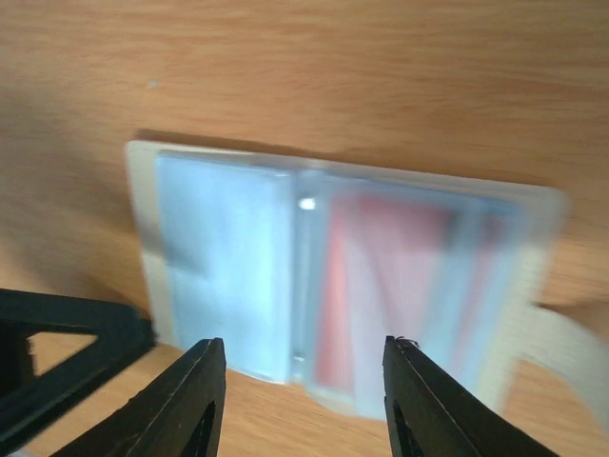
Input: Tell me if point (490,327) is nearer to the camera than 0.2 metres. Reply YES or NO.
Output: YES
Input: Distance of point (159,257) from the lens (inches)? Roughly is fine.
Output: 7
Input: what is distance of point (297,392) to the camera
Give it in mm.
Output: 176
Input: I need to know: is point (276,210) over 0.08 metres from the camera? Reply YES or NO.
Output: YES
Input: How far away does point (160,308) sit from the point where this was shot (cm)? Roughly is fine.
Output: 19
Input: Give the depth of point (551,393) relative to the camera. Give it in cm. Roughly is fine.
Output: 13
